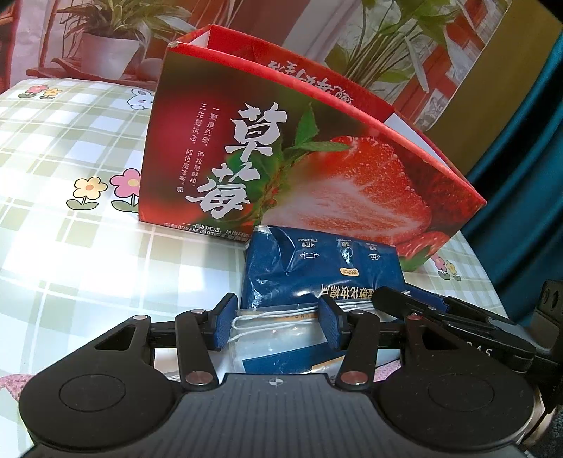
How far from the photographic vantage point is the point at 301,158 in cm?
15.0

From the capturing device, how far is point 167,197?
160mm

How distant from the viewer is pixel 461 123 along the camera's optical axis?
516 mm

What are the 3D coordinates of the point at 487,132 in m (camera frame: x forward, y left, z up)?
(0.529, -0.601, 0.302)

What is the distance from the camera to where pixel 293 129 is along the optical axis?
135mm

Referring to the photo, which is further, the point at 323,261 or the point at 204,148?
the point at 323,261

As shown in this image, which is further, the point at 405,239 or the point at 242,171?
the point at 405,239

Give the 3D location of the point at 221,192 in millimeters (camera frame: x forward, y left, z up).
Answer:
(163, 35, 29)

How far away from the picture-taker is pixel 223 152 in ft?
0.463

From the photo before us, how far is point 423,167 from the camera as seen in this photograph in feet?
0.539

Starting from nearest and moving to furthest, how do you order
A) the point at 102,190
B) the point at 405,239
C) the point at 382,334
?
the point at 382,334 → the point at 102,190 → the point at 405,239

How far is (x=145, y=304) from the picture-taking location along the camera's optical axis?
14.0 centimetres

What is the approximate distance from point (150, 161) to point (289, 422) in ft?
0.480

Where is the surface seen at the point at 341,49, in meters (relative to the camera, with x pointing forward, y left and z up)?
(0.403, -0.124, 0.362)

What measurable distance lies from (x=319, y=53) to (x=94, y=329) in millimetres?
531

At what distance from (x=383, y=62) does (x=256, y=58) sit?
0.314 meters

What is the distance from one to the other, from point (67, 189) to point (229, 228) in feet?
0.456

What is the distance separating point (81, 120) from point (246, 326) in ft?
0.924

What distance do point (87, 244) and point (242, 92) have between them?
0.135 m

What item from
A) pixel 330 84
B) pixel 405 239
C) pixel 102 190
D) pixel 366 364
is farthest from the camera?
pixel 330 84

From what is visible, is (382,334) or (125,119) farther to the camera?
(125,119)

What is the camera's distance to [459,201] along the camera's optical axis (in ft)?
0.648

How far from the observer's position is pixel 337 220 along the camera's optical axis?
7.65 inches
